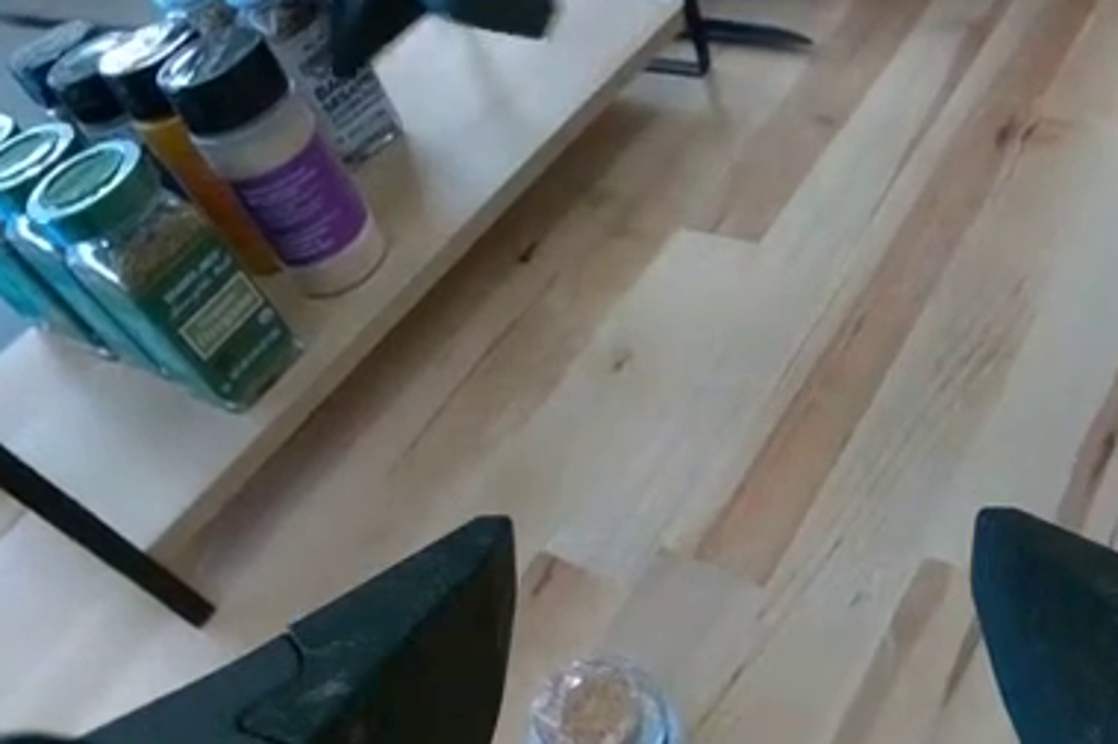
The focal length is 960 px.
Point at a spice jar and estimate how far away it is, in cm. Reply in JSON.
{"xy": [280, 1], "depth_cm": 42.9}
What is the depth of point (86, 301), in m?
0.386
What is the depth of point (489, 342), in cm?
45.4
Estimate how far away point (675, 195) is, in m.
0.491
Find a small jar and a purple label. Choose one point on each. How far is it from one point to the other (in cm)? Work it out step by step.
Small jar: at (242, 110), depth ≈ 37.0 cm
Purple label: at (301, 198), depth ≈ 40.0 cm
Gap in the image plane ≈ 3.1 cm
Depth gap = 40.0 - 37.0 = 3.0 cm
Total distance = sqrt(gap in the image plane^2 + depth gap^2) = sqrt(3.1^2 + 3.0^2) = 4.3 cm
